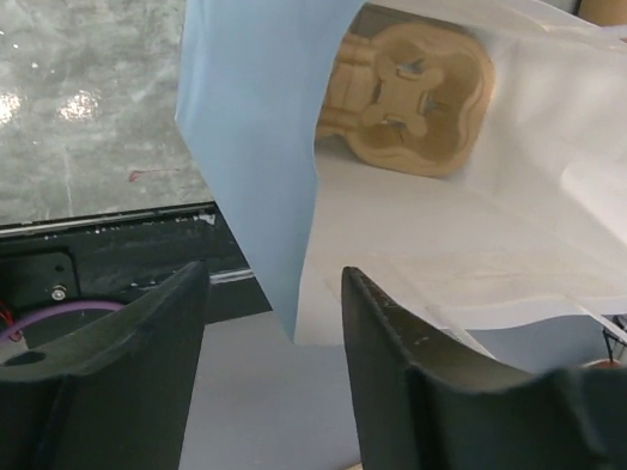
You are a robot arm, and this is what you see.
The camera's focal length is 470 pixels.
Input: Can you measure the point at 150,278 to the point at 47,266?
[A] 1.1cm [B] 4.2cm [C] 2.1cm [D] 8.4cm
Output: D
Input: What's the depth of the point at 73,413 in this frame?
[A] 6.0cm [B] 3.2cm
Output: A
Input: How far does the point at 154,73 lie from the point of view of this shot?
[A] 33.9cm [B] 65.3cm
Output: A
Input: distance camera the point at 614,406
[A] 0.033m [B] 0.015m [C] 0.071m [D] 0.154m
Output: A
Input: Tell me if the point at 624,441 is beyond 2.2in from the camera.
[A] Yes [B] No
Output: B
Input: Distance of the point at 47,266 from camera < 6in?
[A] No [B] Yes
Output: A
